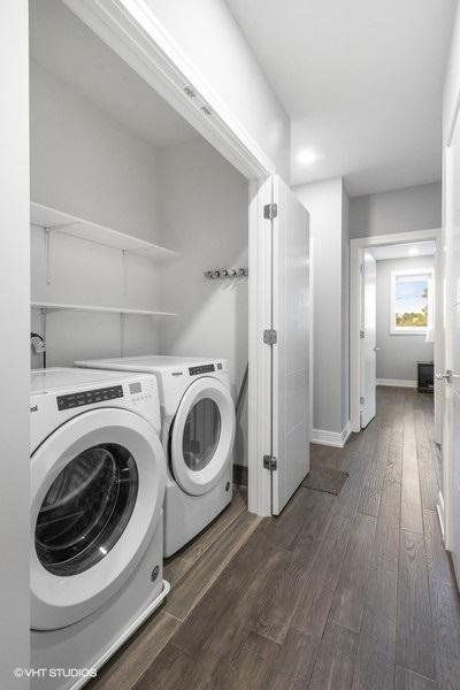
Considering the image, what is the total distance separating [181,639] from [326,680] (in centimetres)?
49

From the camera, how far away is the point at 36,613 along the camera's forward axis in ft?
2.76

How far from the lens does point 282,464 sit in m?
2.00

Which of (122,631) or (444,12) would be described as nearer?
(122,631)

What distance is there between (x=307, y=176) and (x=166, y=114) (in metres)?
1.45

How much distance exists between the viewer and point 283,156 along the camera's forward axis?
2.17 m

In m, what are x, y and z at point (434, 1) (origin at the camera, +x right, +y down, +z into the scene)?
(0.89, -1.50, 1.48)

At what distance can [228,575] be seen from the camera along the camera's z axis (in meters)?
1.51

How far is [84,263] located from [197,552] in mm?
1722

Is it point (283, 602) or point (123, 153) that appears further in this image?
point (123, 153)

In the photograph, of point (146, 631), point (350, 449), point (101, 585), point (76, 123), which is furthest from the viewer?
point (350, 449)

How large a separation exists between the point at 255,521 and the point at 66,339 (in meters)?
1.50

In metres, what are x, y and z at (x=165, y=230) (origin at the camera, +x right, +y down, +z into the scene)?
(-0.52, -0.91, 2.70)

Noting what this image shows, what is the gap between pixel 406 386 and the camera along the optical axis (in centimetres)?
634

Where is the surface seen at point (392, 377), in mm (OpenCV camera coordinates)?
(3118, 628, 6492)

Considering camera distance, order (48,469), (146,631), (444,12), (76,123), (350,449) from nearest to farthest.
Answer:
(48,469) < (146,631) < (444,12) < (76,123) < (350,449)

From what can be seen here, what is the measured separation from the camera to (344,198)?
10.7 ft

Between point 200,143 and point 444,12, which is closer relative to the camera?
point 444,12

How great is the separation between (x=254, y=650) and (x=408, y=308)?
6.35 meters

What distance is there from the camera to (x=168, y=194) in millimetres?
2676

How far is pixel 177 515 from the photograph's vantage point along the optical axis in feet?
5.26

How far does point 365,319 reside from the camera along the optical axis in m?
3.66

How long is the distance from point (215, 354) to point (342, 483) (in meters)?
1.30
